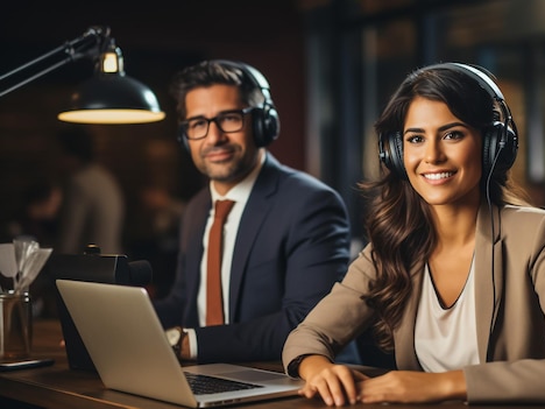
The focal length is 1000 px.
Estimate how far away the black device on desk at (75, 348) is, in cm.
228.2
